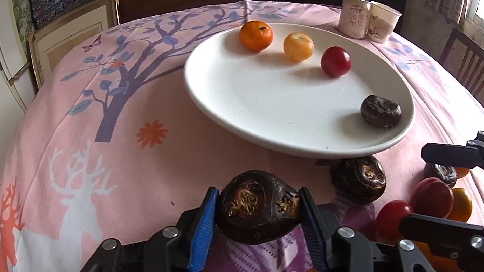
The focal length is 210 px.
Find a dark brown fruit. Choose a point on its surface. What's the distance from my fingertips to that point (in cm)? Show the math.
Where the fingertips would meet: pixel (257, 195), depth ≈ 13.1 cm
Dark brown fruit: pixel (257, 208), depth ≈ 10.4 cm
Forward = object depth − fingertip depth = 10.4 − 13.1 = -2.7 cm
Right of the fingertips ≈ 0.0 cm
Down from the fingertips ≈ 0.0 cm
Total distance = √(forward² + right² + down²) = √((-2.7)² + 0.0² + 0.0²) = 2.7 cm
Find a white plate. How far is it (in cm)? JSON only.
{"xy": [287, 108], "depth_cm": 20.1}
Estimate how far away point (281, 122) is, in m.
0.185
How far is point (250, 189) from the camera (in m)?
0.110
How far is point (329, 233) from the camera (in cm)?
7.8
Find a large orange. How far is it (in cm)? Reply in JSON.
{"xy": [255, 34], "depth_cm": 24.9}
